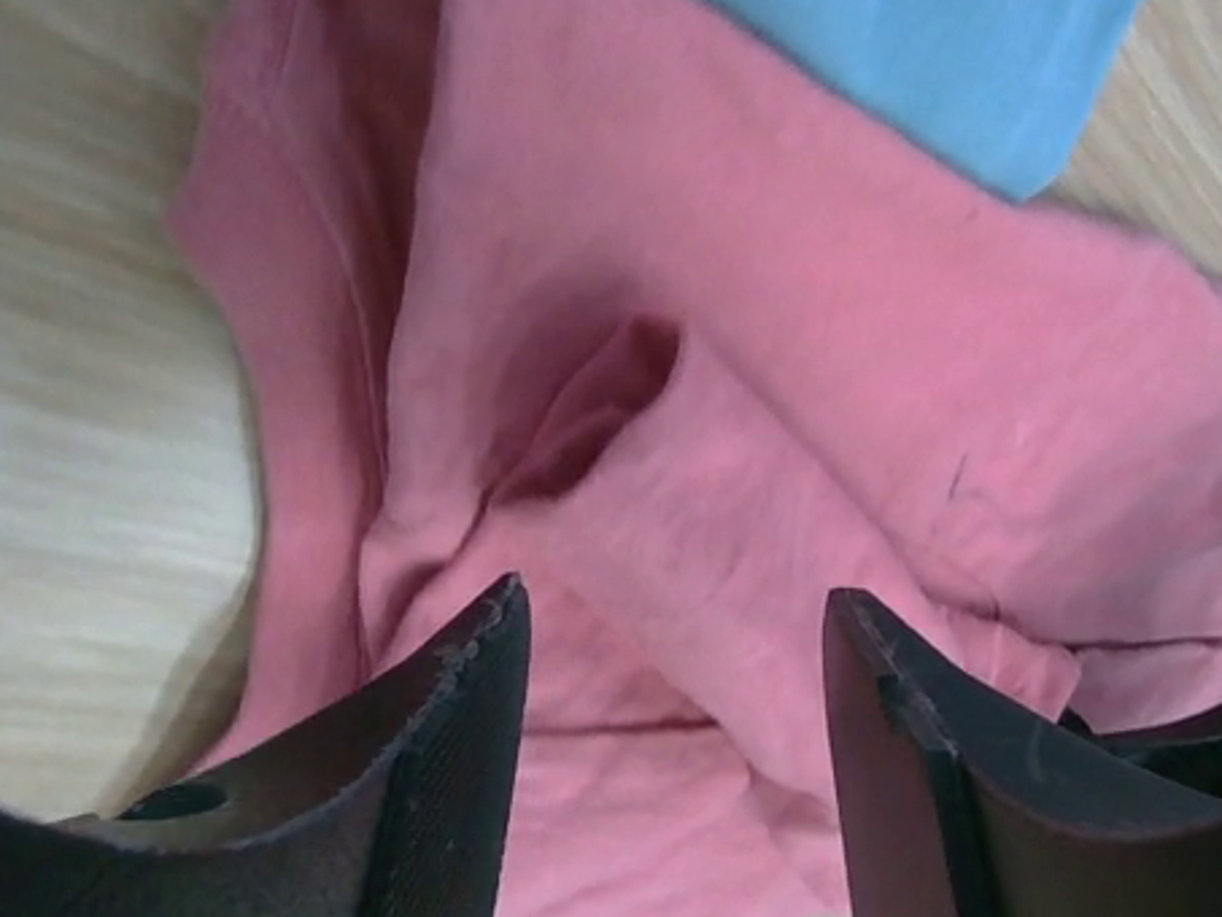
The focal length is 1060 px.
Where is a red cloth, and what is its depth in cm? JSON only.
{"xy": [605, 314], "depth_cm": 18.1}
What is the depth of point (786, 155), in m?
0.177
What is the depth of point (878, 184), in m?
0.193
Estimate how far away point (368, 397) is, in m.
0.168
